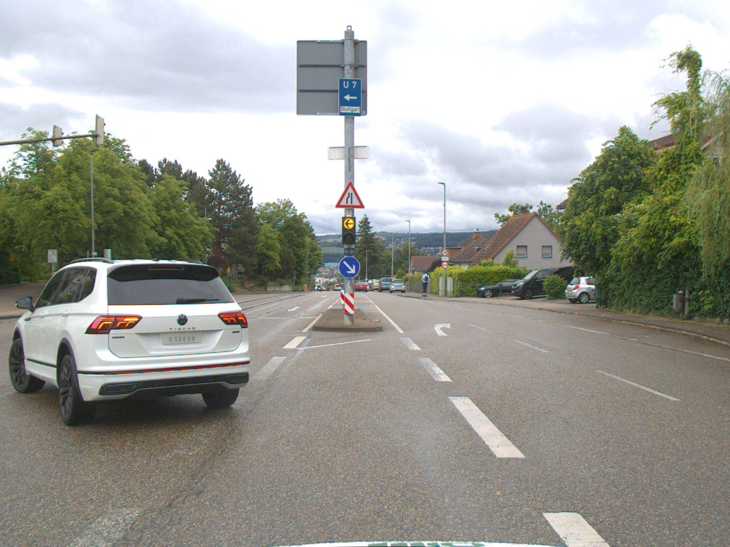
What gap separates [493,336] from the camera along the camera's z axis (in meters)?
18.4

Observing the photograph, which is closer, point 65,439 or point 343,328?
point 65,439

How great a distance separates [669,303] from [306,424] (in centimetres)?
2295

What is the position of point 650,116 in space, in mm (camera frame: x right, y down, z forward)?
(10044, -5291, 25615)

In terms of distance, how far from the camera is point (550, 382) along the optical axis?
10402 millimetres

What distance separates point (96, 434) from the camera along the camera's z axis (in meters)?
7.11

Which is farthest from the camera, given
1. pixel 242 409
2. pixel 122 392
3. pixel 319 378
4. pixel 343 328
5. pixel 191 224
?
pixel 191 224

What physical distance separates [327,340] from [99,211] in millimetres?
38594

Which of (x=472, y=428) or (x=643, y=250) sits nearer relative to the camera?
(x=472, y=428)

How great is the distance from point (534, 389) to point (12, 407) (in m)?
6.46

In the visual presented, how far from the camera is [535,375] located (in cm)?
1114

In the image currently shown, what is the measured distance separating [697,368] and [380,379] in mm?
5714

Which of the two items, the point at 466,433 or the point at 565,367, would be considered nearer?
the point at 466,433

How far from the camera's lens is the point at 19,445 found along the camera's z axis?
675 cm

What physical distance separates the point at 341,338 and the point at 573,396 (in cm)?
877

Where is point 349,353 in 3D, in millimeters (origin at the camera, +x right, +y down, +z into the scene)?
(-296, 1464, 14191)

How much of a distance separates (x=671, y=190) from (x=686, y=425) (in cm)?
1943

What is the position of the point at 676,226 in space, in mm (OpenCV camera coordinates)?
(10822, -1542, 25271)

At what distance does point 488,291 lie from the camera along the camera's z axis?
179ft

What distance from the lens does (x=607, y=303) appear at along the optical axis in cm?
3406

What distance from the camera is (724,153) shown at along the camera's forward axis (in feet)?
63.7

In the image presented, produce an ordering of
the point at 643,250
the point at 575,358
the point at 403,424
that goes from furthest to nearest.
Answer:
the point at 643,250, the point at 575,358, the point at 403,424

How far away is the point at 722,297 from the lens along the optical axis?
2352 centimetres
